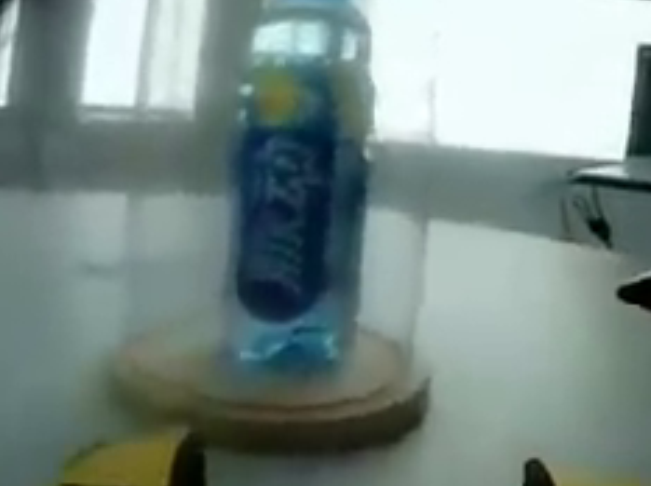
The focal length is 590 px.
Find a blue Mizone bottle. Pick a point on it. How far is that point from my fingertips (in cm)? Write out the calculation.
Where the fingertips would meet: pixel (370, 423), depth ~ 12.4 cm
Blue Mizone bottle: pixel (305, 90), depth ~ 26.6 cm
Ahead = object depth - fingertip depth = 26.6 - 12.4 = 14.2 cm
Right of the fingertips ~ -3.2 cm
Down from the fingertips ~ -9.8 cm
Distance = sqrt(ahead**2 + right**2 + down**2) = sqrt(14.2**2 + (-3.2)**2 + (-9.8)**2) = 17.5 cm
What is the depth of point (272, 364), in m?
0.281
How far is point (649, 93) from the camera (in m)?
1.046
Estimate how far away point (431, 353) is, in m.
0.369
